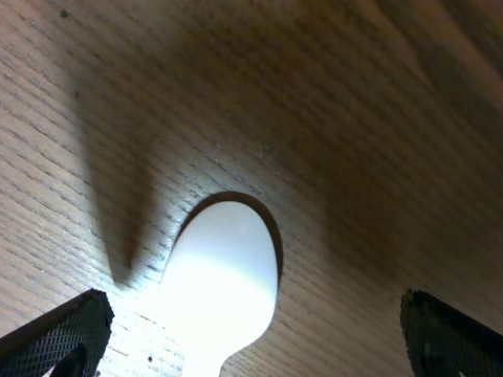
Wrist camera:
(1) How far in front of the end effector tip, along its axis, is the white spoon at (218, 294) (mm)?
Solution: 5 mm.
